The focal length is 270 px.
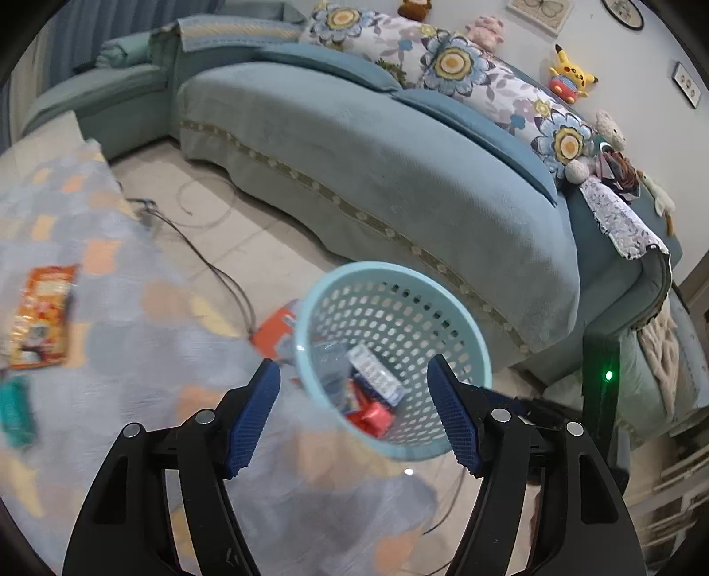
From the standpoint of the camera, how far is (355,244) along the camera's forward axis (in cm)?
75.0

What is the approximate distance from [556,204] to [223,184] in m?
1.182

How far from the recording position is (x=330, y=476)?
0.149 m

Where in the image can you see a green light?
(607,377)

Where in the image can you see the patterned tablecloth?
(111, 355)

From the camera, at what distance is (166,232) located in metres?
0.684

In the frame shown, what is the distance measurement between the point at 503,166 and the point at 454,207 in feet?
1.058

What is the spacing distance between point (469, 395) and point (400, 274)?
32.0 cm

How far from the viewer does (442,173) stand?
538 millimetres

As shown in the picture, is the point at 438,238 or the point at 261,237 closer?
the point at 438,238

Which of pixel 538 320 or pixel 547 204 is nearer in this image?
pixel 538 320

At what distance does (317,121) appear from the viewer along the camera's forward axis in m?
0.577

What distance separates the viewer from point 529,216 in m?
0.541

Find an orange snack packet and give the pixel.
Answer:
[42, 317]

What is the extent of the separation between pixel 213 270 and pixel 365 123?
1.803 ft

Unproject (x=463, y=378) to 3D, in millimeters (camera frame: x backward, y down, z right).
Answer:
(-371, 127, 162)

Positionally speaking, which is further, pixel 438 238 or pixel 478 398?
pixel 438 238

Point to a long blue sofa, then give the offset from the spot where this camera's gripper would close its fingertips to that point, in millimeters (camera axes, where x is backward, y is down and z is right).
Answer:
[399,177], offset (-446, -298, 101)

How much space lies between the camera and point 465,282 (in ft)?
2.171

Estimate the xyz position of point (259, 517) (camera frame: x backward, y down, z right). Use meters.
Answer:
(-0.117, 0.136, -0.058)

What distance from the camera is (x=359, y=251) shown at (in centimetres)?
76.0

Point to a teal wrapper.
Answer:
[16,410]
